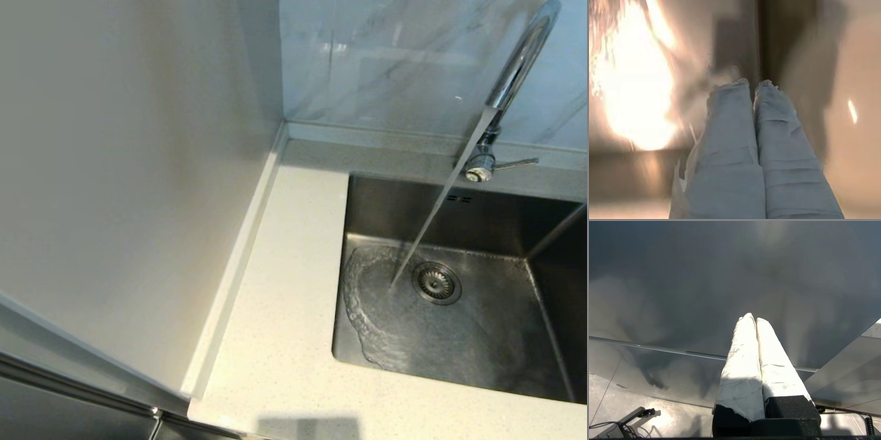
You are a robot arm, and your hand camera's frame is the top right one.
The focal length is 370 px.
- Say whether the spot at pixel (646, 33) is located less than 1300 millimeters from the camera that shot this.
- yes
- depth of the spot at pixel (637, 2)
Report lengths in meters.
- 0.533 meters from the camera.
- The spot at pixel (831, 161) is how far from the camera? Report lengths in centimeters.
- 35.2 centimeters from the camera.
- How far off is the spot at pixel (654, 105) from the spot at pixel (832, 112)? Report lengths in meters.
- The distance is about 0.274 meters.
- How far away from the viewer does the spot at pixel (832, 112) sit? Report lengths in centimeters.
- I'd say 35.6 centimeters.
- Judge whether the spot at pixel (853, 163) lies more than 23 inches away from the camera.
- no
